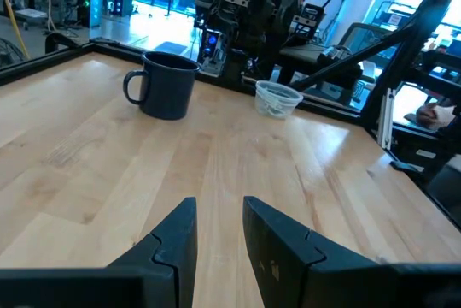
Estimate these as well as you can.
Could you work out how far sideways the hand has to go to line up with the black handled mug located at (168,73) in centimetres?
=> Left by 4.9 centimeters
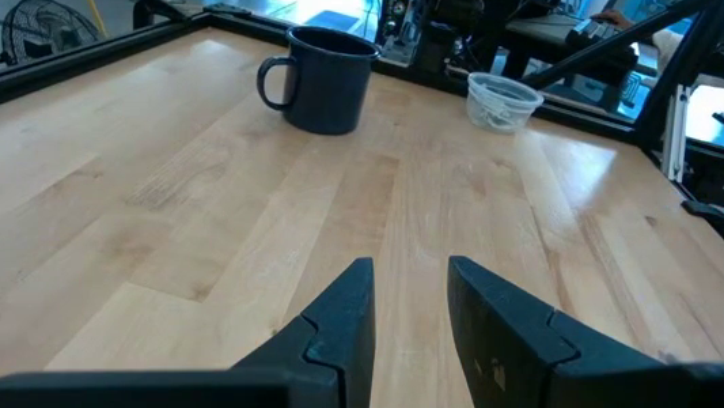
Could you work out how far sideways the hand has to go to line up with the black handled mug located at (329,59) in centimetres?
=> Left by 4.9 centimeters
